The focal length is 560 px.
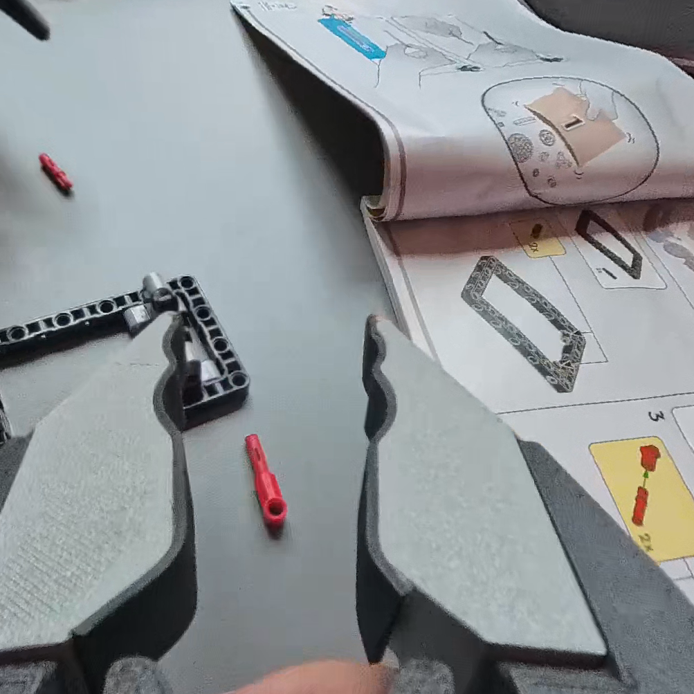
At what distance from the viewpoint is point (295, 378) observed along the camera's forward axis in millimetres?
208

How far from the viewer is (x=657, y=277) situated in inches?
10.81

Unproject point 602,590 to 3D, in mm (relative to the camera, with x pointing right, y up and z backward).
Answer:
(31, -30, -72)

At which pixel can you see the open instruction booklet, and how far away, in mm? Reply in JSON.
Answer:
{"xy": [547, 357], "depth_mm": 233}

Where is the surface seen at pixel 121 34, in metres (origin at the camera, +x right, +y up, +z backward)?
(-0.131, 0.177, -0.312)

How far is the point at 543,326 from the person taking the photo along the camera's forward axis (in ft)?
0.790

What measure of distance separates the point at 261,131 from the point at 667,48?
22.6 cm

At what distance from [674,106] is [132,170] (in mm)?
261

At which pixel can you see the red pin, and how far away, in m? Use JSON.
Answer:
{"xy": [54, 171], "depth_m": 0.236}

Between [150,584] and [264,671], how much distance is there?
106 millimetres

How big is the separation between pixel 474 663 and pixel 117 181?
24.6 centimetres

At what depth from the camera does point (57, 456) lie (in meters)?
0.083

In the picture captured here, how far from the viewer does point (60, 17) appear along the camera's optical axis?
1.018 feet

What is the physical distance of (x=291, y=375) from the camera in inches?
8.20

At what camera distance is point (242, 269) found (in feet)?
0.764

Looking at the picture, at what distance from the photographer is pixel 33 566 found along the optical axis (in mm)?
65

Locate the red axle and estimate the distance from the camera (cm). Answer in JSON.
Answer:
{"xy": [263, 483], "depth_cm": 17.5}
